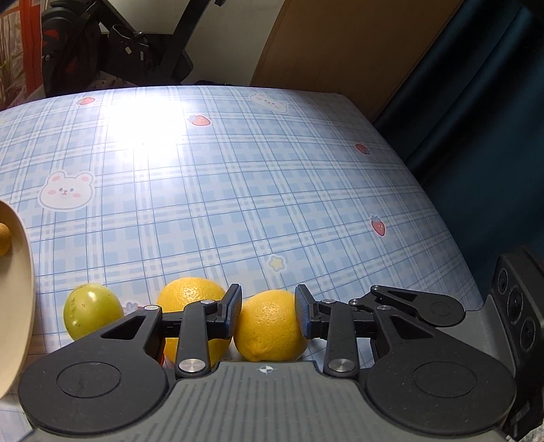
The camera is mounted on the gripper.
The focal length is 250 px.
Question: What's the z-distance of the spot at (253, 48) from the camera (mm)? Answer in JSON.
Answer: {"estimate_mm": 927}

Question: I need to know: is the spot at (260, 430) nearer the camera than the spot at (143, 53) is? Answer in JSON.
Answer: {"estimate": true}

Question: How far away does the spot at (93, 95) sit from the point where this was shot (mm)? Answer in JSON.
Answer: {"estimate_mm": 269}

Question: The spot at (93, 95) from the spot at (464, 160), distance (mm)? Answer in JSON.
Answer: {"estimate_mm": 665}

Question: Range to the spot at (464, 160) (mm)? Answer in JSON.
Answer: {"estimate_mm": 384}

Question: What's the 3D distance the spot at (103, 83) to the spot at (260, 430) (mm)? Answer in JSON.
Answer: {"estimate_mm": 1282}

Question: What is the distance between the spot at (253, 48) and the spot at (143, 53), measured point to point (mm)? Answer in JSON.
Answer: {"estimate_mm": 519}

